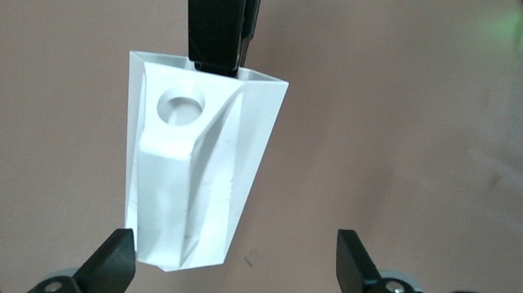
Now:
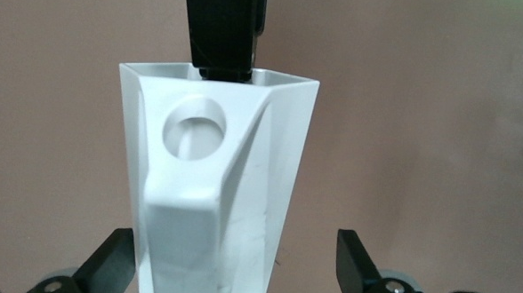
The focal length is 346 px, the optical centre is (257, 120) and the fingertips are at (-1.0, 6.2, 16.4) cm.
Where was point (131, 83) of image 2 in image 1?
[137, 67]
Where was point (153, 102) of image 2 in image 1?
[153, 82]
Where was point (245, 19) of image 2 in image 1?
[233, 26]
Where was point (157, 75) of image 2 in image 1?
[160, 62]
